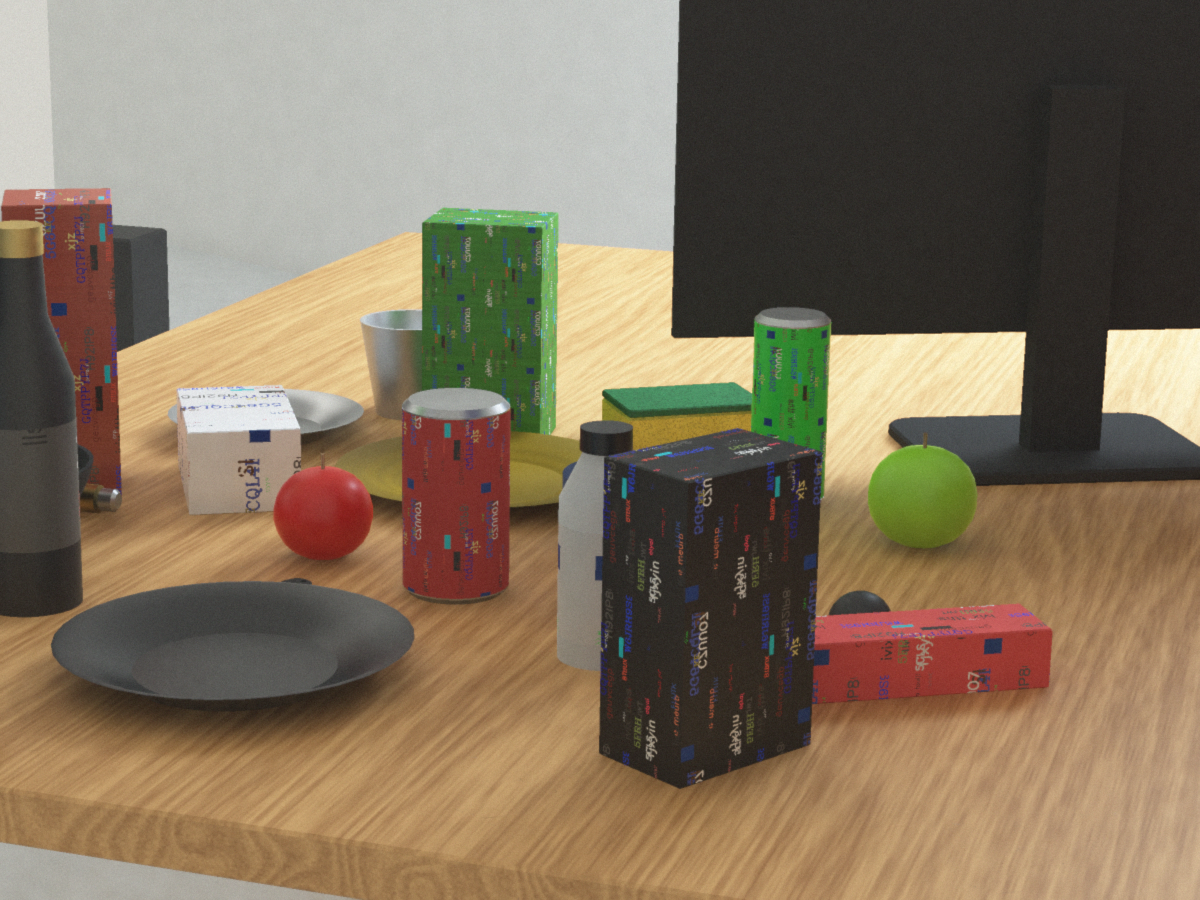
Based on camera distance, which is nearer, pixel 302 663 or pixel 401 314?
pixel 302 663

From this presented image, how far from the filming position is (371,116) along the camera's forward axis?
5615 millimetres

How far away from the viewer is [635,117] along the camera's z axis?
16.430 feet

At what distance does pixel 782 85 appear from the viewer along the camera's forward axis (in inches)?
69.76

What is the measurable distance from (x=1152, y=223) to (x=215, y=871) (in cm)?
95.8

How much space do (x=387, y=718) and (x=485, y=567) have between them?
0.662 ft

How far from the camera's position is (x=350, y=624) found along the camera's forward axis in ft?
4.694

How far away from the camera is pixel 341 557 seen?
1.598 m

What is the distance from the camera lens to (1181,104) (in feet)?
5.981

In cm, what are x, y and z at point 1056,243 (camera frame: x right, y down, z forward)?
(33.4, -15.1, 180.7)

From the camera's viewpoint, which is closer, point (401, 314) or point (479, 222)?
point (479, 222)

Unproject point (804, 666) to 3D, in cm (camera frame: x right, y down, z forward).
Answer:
(10.6, 11.2, 127.8)

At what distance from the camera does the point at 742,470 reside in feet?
3.991

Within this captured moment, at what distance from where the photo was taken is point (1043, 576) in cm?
158.3

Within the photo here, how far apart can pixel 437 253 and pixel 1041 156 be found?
1.474 feet

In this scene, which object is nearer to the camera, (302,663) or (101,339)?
(302,663)

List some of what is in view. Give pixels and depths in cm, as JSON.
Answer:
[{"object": "box", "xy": [235, 447], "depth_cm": 167.8}, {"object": "can", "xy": [455, 495], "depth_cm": 148.7}]

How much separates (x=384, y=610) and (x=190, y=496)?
0.980ft
